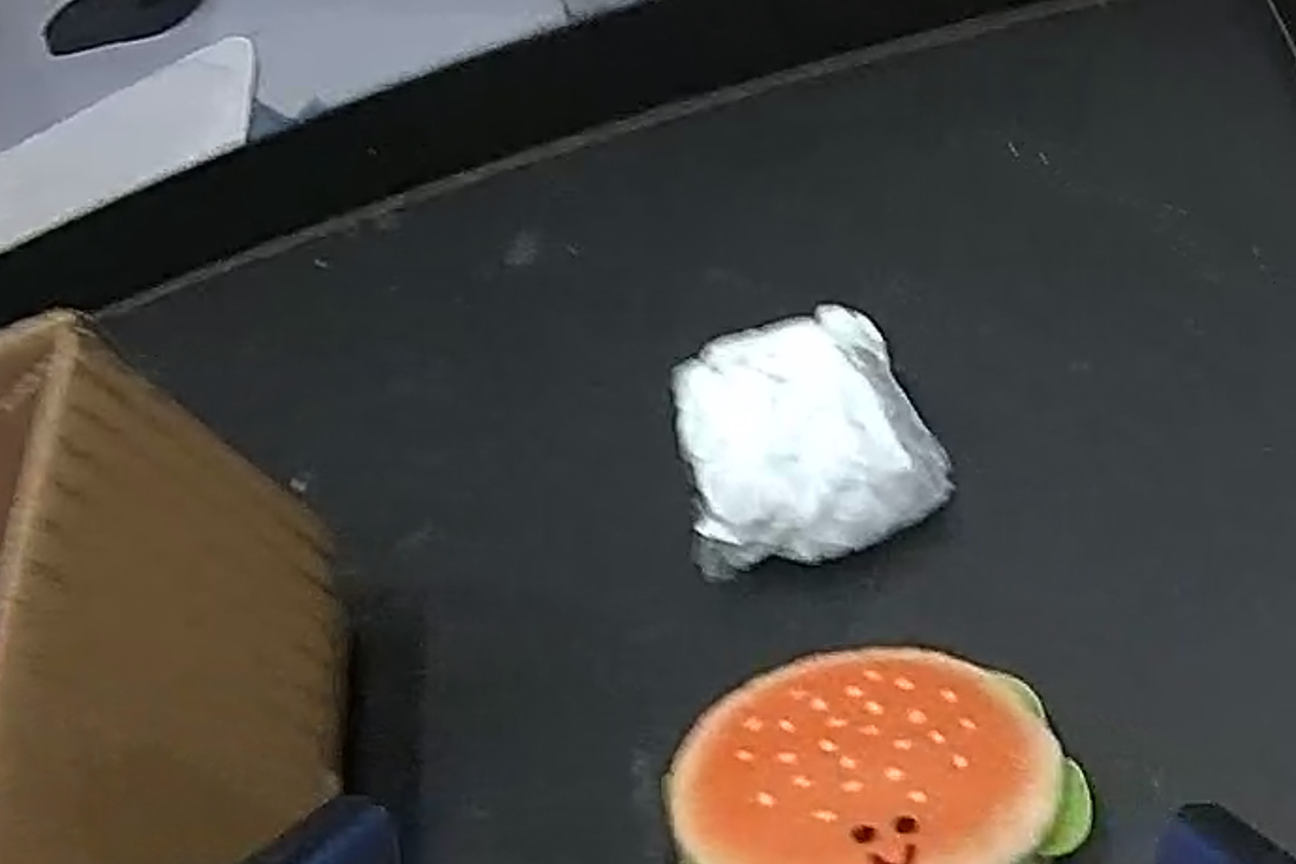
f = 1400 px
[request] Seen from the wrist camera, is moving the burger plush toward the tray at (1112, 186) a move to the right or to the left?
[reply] Right.
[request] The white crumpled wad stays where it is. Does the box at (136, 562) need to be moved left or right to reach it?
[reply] Right.
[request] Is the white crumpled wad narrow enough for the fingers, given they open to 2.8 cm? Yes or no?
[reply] No.
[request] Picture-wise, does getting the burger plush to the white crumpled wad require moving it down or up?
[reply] Up.
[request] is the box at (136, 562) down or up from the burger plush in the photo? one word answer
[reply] Up.
